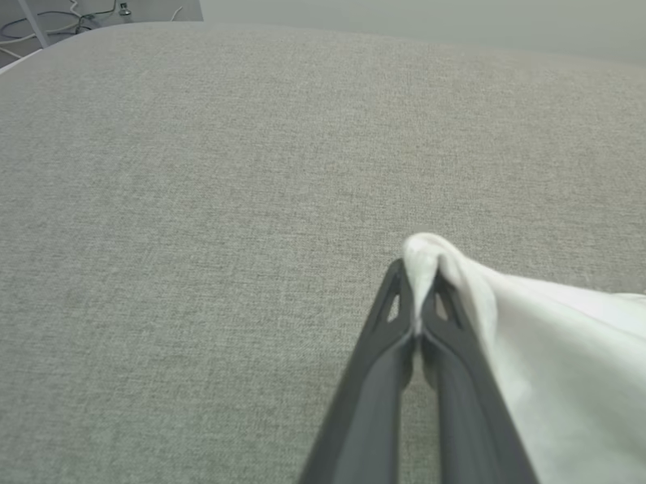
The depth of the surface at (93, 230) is 8in.
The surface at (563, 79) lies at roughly 12in from the camera.
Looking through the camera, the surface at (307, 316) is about 7in away.
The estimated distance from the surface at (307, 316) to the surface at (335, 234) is 2in.
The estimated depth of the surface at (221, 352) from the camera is 6in.
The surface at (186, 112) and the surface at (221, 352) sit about 7in from each other.
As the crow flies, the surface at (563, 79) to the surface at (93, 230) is 14in.
